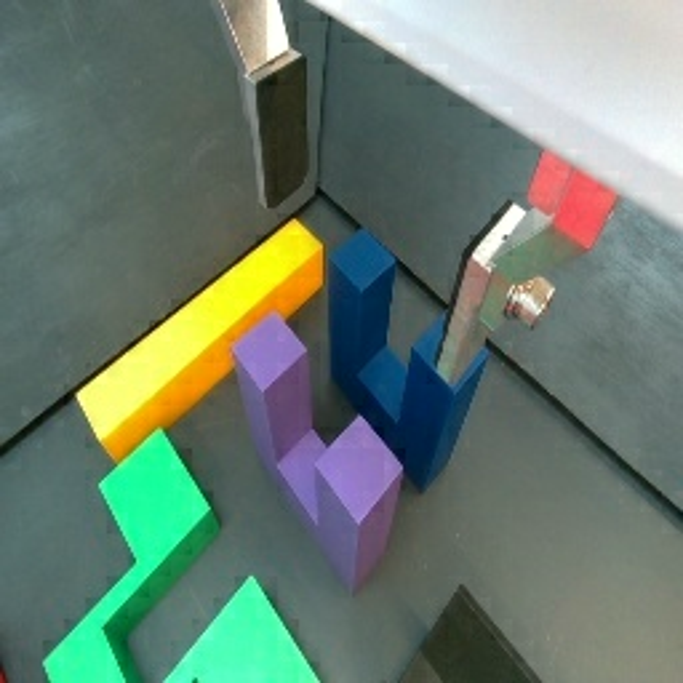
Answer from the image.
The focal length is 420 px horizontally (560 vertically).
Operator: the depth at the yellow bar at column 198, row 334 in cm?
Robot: Roughly 31.0 cm
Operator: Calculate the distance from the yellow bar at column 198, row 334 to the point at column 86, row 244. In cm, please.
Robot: Roughly 10.8 cm
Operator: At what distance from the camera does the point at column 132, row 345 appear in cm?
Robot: Roughly 35.1 cm
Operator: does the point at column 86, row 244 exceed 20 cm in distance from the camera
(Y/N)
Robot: Y
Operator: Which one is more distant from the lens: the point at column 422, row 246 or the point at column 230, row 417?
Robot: The point at column 422, row 246
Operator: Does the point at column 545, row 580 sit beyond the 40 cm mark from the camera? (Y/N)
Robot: N
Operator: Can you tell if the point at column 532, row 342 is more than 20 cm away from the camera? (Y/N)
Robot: Y
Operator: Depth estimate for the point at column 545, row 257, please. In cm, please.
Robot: Roughly 9.6 cm
